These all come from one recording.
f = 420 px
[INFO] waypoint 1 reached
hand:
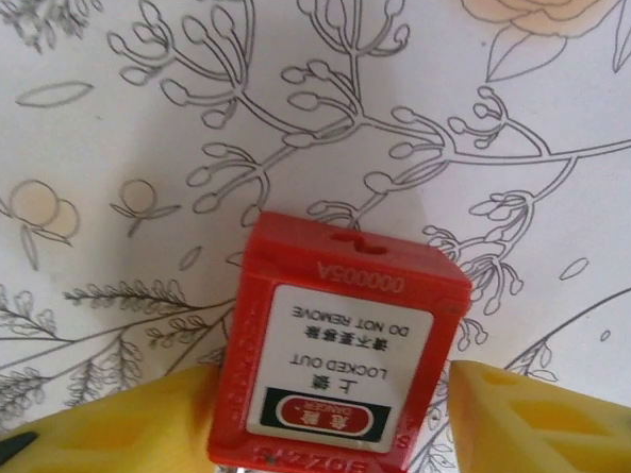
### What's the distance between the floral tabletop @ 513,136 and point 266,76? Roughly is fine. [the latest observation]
That's roughly 0.05 metres.

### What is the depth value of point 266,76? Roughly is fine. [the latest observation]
Maybe 0.08 metres.

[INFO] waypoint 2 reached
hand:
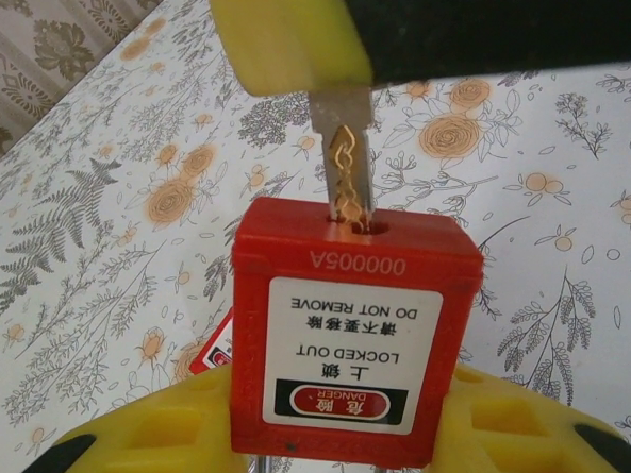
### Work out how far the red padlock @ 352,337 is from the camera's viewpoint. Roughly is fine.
The camera is 0.07 metres from the red padlock @ 352,337.

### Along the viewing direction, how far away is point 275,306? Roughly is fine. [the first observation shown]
Depth: 0.07 metres.

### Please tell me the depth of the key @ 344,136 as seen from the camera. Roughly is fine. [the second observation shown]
Somewhere near 0.06 metres.

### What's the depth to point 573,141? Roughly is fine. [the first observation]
It's roughly 0.08 metres from the lens.

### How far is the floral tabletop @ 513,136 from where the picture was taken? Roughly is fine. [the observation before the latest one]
Roughly 0.08 metres.

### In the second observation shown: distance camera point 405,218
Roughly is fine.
Roughly 0.07 metres.

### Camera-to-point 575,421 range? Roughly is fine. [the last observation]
Point 575,421 sits about 0.06 metres away.

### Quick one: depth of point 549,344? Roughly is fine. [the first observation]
Point 549,344 sits about 0.09 metres away.

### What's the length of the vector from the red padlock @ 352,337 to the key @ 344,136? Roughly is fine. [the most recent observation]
It's about 0.03 metres.

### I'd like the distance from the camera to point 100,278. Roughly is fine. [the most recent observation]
The camera is 0.32 metres from point 100,278.

